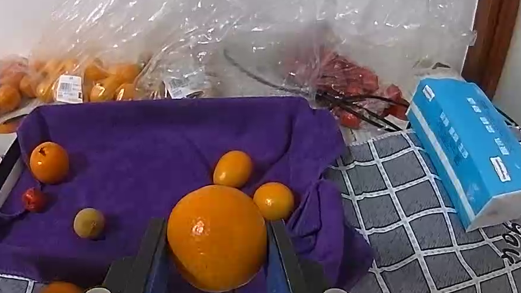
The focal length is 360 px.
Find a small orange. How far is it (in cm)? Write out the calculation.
Position in the image: (215, 226)
Edge pixels: (194, 190), (241, 285)
Size in pixels = sqrt((241 - 194)**2 + (285 - 190)**2) = 106 px
Real size ~ 3.2 cm
Distance from the camera = focal length * real size / size in pixels = 360 * 3.2 / 106 = 10.9 cm
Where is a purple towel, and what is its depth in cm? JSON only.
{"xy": [136, 154], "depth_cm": 37.9}
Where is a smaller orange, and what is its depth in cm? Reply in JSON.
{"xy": [55, 292], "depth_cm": 23.2}
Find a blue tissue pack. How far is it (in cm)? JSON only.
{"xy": [491, 181], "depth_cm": 23.4}
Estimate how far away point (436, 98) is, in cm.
30.7
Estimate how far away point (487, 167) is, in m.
0.243
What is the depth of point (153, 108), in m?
0.398
